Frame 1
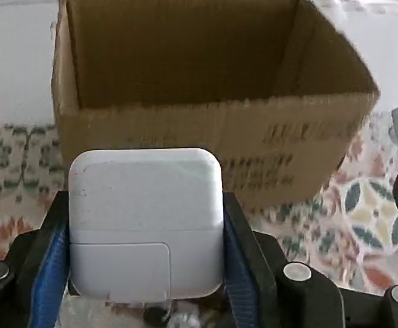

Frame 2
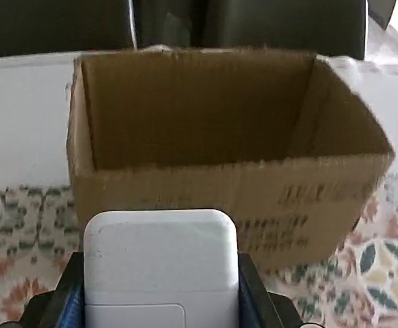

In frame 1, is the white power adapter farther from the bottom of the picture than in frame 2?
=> Yes
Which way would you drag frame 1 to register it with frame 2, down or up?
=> Down
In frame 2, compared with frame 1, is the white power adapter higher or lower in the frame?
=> Lower
